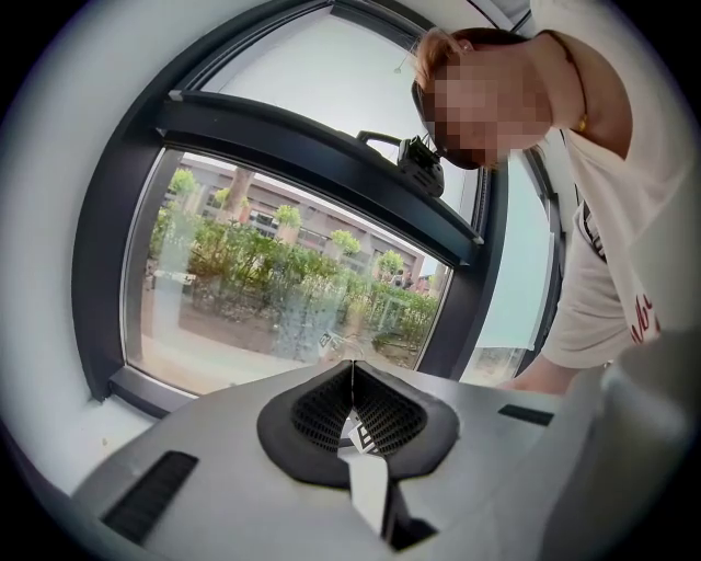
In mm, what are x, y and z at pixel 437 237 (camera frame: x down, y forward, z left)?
(-87, 365, -203)

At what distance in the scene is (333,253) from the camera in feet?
1.255

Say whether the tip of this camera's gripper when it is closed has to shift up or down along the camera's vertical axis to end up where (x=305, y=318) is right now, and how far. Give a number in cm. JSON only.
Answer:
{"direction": "down", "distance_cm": 5.3}

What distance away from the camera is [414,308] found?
47.9 centimetres

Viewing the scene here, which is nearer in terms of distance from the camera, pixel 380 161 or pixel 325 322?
pixel 380 161

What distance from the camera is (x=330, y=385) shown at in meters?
0.081

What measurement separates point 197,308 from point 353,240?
405mm

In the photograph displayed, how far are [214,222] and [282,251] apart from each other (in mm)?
167

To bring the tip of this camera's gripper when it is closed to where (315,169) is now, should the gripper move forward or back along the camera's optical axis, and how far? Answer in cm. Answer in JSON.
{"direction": "forward", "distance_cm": 14.8}

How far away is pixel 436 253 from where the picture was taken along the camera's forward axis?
0.448 m

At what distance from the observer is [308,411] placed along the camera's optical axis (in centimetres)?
6.4

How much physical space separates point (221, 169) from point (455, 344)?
0.736 metres

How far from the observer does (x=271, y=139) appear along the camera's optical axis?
22.3cm

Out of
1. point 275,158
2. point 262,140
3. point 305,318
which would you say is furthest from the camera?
point 305,318

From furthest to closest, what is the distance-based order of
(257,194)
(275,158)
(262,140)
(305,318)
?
1. (305,318)
2. (257,194)
3. (275,158)
4. (262,140)

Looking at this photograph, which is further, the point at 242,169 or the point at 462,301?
the point at 462,301

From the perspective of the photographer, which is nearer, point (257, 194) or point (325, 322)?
point (257, 194)

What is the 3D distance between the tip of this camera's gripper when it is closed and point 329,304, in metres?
0.294

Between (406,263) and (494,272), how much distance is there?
26.9 cm

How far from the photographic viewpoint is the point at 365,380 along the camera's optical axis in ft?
0.294

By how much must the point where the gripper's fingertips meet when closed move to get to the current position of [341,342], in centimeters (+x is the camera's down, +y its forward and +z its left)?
(12.7, 30.9, 3.6)

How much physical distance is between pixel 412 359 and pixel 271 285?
491mm

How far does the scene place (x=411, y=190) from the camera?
12.62 inches

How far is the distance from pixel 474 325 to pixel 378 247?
1.141 feet

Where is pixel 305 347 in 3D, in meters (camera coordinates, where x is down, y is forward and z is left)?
(0.187, 0.392, 0.118)

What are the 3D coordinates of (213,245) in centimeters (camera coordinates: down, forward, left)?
(-6.1, 29.8, 30.2)

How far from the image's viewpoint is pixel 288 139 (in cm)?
23.3
